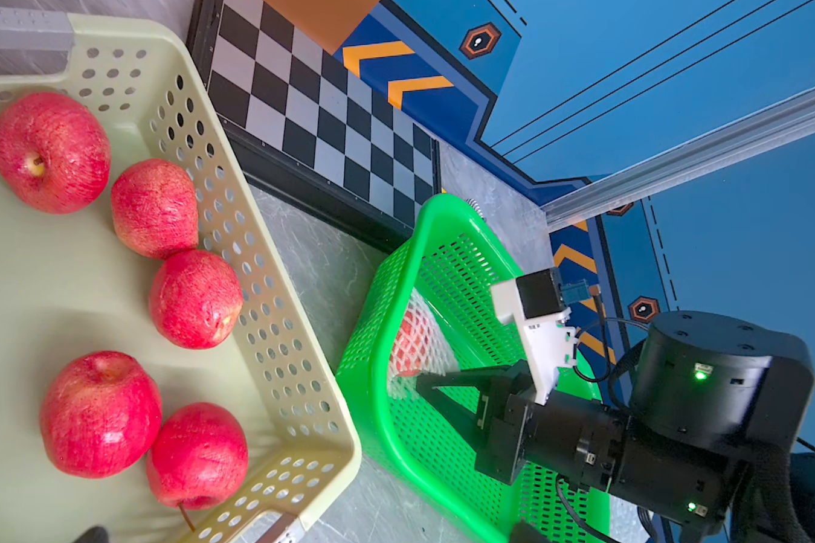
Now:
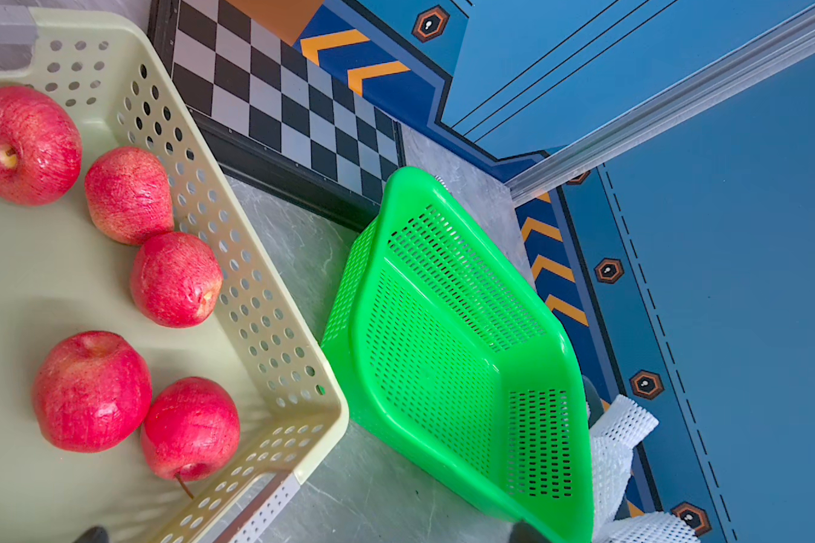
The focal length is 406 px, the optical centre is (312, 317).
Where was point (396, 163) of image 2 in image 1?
[431, 183]
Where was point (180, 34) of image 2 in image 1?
[221, 40]
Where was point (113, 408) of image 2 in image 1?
[120, 437]
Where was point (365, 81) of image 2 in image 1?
[406, 94]
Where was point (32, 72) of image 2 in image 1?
[67, 78]
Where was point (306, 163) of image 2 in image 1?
[338, 181]
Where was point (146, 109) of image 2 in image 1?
[179, 120]
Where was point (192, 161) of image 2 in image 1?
[221, 178]
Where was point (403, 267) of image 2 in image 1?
[429, 294]
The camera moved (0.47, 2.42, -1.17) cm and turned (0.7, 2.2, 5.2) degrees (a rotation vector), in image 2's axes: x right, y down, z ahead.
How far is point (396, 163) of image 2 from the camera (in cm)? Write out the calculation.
Match in image 1: (431, 183)
Lens distortion: small, but non-square pixels can throw off triangulation
Estimated depth: about 51.0 cm
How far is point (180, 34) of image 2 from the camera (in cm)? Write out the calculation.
Match in image 1: (221, 40)
Lens distortion: small, but non-square pixels can throw off triangulation
Estimated depth: about 34.8 cm
